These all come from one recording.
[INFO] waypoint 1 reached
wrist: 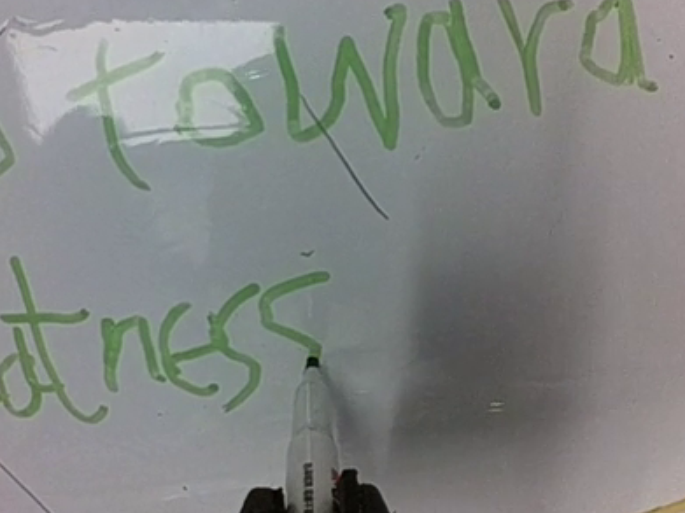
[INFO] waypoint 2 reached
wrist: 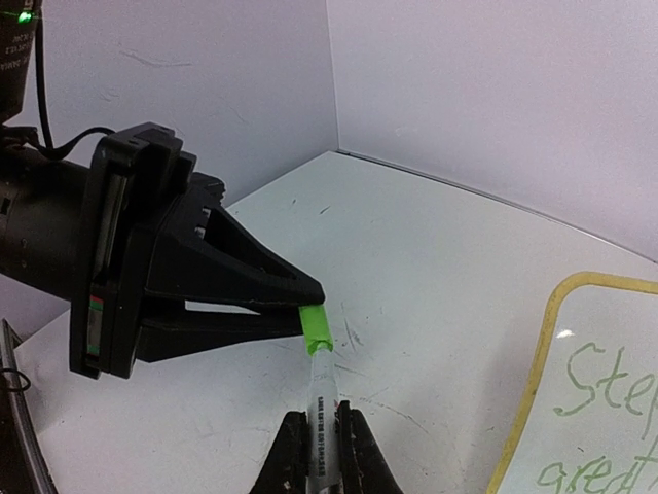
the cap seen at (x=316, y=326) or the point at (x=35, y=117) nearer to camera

cap seen at (x=316, y=326)

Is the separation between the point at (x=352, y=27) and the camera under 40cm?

no

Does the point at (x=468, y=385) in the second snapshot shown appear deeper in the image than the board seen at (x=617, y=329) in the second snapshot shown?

yes

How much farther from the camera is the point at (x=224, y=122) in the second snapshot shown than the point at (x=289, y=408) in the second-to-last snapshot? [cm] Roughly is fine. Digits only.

42

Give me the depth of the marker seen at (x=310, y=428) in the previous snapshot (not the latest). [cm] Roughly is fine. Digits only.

12

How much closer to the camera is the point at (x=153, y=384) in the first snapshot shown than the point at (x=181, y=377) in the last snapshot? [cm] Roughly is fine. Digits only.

19

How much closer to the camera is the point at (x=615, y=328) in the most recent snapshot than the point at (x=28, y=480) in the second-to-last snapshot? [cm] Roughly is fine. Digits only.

4

